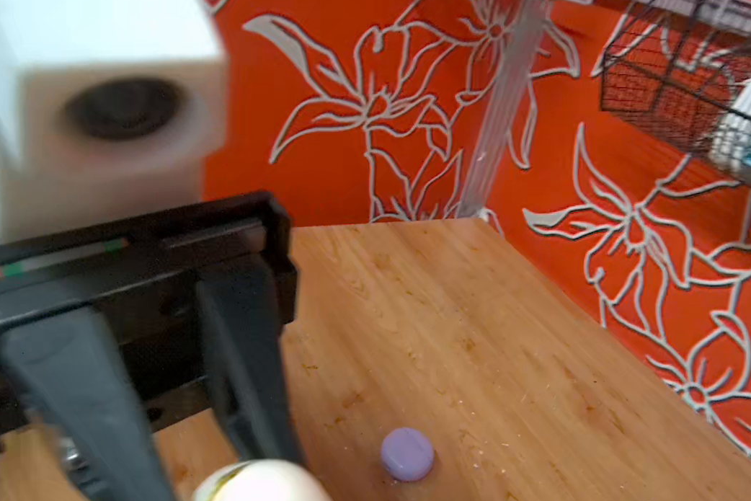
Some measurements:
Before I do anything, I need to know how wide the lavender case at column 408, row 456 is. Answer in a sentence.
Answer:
The span of the lavender case at column 408, row 456 from edge to edge is 4.9 centimetres.
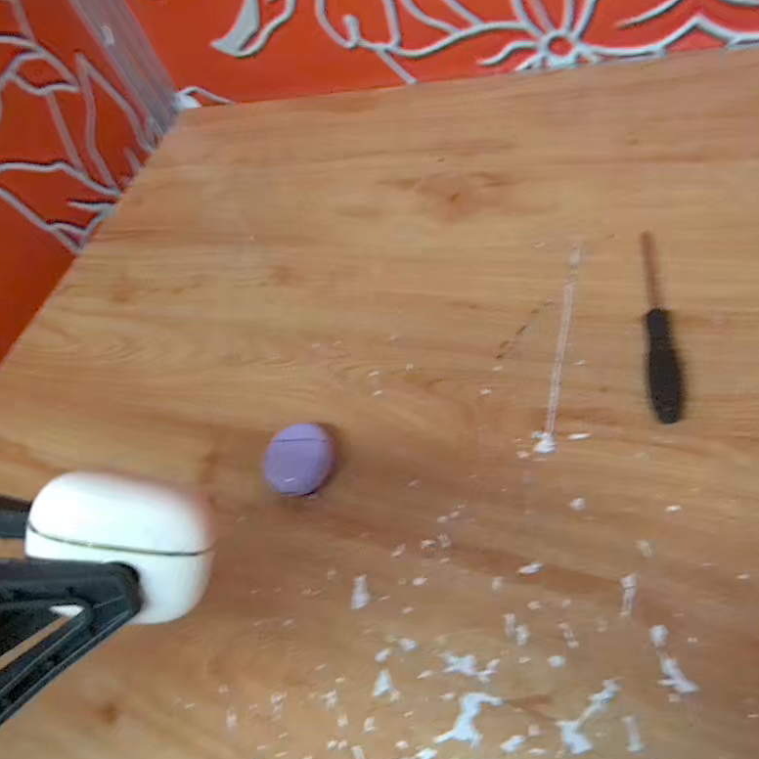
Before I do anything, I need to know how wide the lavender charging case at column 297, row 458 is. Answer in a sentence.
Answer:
The span of the lavender charging case at column 297, row 458 from edge to edge is 5.1 centimetres.
